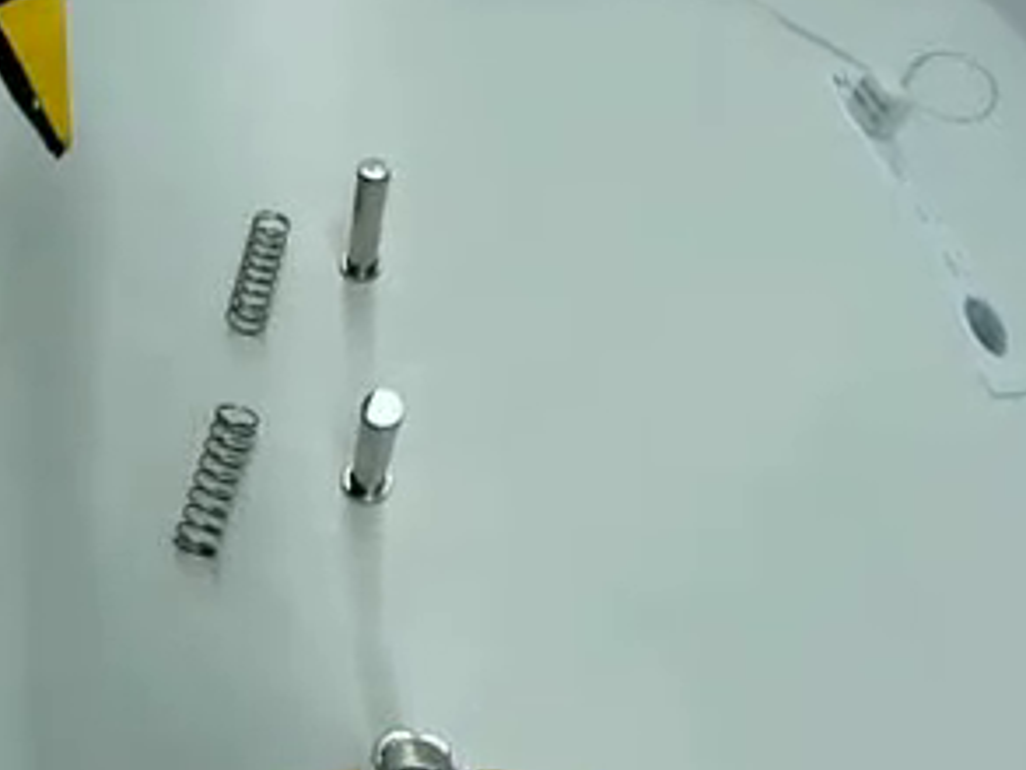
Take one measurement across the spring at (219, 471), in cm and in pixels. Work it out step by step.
Real size ~ 5.4 cm
Endpoints: (191, 555), (240, 409)
Apparent size = sqrt((240 - 191)**2 + (555 - 409)**2) = 154 px
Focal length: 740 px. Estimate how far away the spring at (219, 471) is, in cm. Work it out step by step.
Distance = focal length * real size / apparent size = 740 * 5.4 / 154 = 25.9 cm
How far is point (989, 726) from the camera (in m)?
0.246
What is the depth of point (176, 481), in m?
0.246
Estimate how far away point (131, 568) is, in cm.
23.1
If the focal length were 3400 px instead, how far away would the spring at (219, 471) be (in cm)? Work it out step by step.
Distance = focal length * real size / apparent size = 3400 * 5.4 / 154 = 119.2 cm
